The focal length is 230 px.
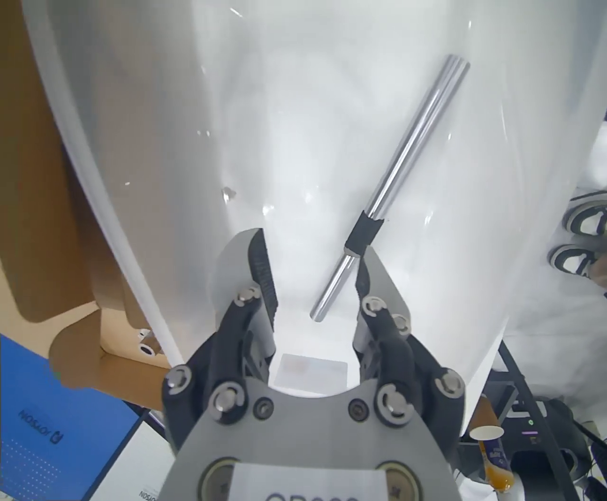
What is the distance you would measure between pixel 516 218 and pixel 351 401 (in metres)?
0.189

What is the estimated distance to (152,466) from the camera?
1388mm

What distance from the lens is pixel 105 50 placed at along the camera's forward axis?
0.096 metres

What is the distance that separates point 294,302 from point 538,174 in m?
0.223

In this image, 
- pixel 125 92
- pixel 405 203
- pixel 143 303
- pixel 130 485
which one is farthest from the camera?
pixel 130 485

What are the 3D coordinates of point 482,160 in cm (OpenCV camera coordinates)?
(12.2, -6.2, 14.6)

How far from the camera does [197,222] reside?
0.582ft

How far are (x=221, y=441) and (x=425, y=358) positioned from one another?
0.226 feet

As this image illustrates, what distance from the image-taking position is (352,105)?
14.4 centimetres

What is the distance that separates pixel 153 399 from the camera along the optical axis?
0.331m

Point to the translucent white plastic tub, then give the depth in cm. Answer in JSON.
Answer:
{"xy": [141, 118], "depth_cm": 12.1}

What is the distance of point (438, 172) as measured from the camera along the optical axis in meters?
0.155

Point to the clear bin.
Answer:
(294,141)

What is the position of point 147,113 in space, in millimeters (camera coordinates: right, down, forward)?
(-88, -80, 124)

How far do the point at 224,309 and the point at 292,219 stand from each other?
115 mm

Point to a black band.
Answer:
(364,233)

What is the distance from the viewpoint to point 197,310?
18.8 cm

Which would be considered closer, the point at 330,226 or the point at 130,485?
the point at 330,226

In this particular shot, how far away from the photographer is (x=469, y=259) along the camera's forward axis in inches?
7.24

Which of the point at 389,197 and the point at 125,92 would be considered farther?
the point at 389,197
